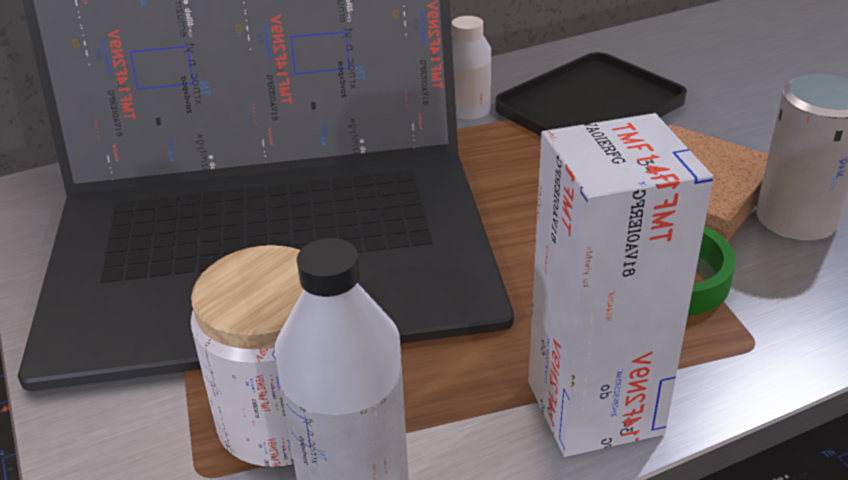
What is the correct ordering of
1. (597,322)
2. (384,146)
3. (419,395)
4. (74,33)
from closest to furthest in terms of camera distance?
1. (597,322)
2. (419,395)
3. (74,33)
4. (384,146)

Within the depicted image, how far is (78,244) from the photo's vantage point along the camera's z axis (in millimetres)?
768

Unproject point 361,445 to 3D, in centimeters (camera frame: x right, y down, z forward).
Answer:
(-3.3, 10.9, 49.2)

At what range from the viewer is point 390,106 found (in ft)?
2.76

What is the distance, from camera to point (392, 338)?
19.00 inches

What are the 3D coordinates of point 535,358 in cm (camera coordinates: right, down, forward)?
(7.4, 7.9, 61.6)

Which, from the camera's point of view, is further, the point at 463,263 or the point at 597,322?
the point at 463,263

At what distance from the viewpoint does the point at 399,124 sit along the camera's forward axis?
33.38 inches

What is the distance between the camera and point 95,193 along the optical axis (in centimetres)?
82.8

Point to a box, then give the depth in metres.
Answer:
[613, 277], 0.508 metres

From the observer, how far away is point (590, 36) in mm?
1082

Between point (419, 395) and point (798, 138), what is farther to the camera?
point (798, 138)

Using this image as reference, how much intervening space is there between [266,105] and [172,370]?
27.2cm

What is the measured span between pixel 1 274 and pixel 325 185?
0.908 ft

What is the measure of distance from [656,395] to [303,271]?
0.25m

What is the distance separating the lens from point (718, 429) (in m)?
0.61

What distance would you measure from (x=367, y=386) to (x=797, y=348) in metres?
0.35

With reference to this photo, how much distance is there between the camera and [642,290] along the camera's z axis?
519 mm
